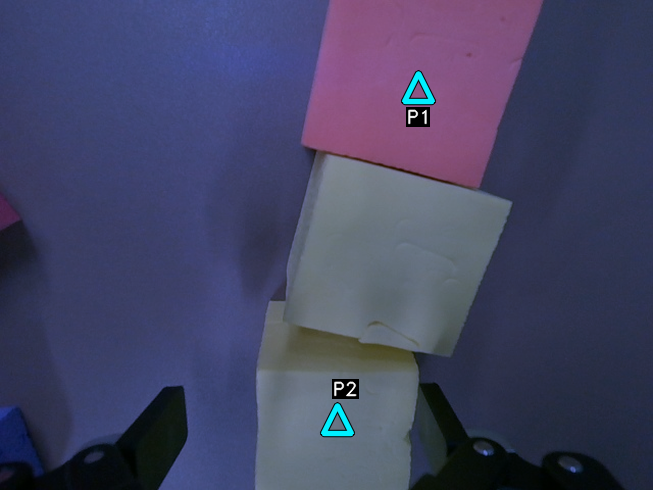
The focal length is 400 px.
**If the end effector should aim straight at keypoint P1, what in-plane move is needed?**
right: 0.037 metres / up: 0.112 metres

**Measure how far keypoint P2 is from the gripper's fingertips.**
0.027 metres

